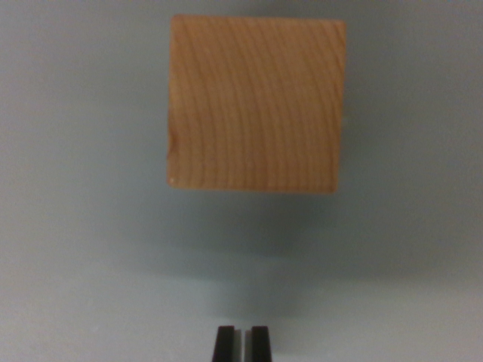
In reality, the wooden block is 43mm wide.
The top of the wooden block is 42mm above the table.
